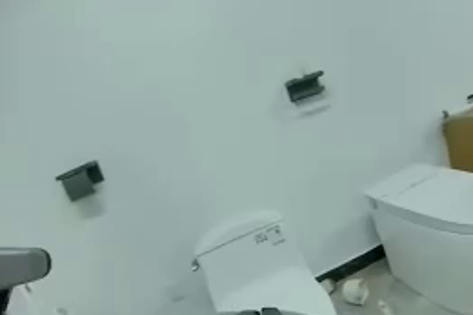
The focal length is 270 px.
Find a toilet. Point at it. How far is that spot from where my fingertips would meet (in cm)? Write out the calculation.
Where the fingertips would meet: pixel (242, 308), depth ~ 10.7 cm
Toilet: pixel (257, 261), depth ~ 103.0 cm
Forward = object depth - fingertip depth = 103.0 - 10.7 = 92.3 cm
Right of the fingertips ~ -0.3 cm
Down from the fingertips ~ 26.1 cm
Total distance = sqrt(forward**2 + right**2 + down**2) = sqrt(92.3**2 + (-0.3)**2 + 26.1**2) = 95.9 cm
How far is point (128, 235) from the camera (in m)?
1.237
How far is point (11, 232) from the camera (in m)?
1.115
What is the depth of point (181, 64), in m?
1.160
